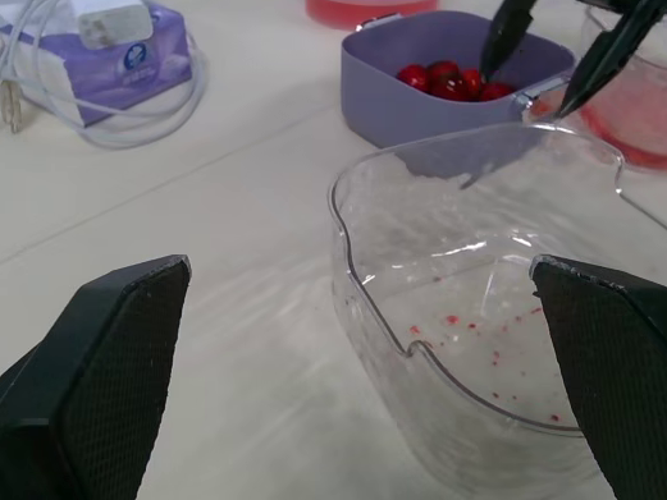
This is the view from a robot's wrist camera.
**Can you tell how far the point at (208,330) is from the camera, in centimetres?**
25.7 cm from the camera.

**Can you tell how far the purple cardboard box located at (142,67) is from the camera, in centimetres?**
41.7 cm from the camera.

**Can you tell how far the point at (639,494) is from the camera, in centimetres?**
7.0 cm from the camera.

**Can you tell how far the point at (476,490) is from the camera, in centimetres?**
20.0 cm from the camera.

